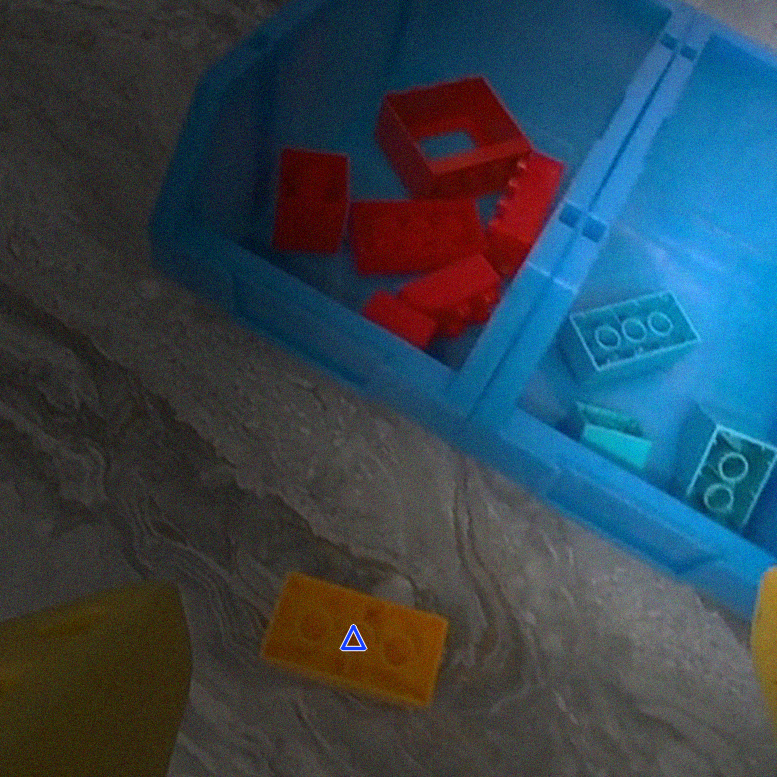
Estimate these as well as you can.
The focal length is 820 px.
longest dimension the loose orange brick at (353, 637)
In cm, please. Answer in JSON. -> {"result_cm": 6.4}
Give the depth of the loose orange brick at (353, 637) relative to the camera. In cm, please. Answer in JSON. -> {"result_cm": 30.0}
